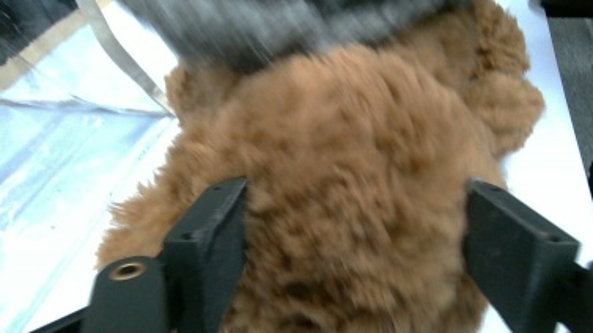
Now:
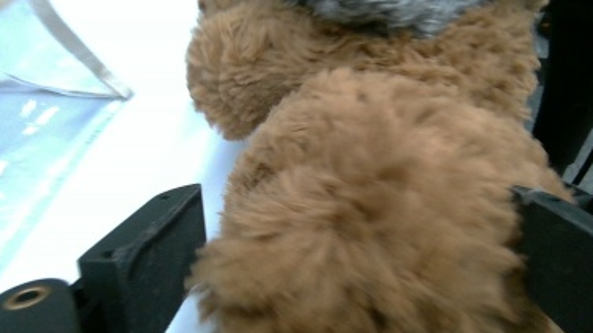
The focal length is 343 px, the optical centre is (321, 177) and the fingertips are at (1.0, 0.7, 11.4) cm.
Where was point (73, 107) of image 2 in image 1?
[127, 124]
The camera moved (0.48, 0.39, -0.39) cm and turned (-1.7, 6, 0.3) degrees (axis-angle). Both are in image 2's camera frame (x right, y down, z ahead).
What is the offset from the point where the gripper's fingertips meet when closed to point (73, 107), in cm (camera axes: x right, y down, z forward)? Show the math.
Match in image 1: (127, 124)
Lens distortion: small
With the camera's turn undone = (127, 124) rotated by (1.7, -6, -0.3) degrees = (75, 111)
Disparity in y = 111 - 107 = 4 px, too small to triangulate
Depth by eye ~ 26.9 cm
Right of the camera ~ -19.7 cm
Down from the camera ~ -5.6 cm
Offset = (right, down, depth) - fingertips = (-19.7, -5.6, 26.9) - (1.0, 0.7, 11.4) = (-20.7, -6.3, 15.5) cm
Between the fingers? no
